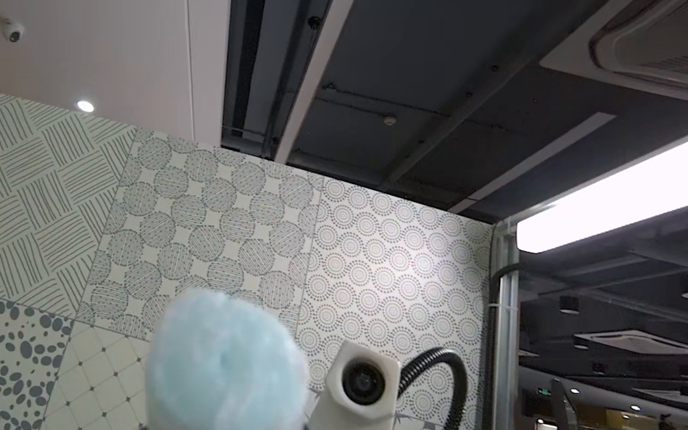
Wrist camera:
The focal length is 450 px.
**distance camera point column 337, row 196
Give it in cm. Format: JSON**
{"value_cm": 85.0}

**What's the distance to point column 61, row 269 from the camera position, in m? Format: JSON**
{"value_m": 0.667}

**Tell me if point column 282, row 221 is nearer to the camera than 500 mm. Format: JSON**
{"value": false}

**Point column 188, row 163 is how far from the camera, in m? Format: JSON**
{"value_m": 0.781}

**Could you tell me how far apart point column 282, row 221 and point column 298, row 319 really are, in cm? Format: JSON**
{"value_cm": 16.1}

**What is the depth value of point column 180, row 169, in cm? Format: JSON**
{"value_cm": 77.3}

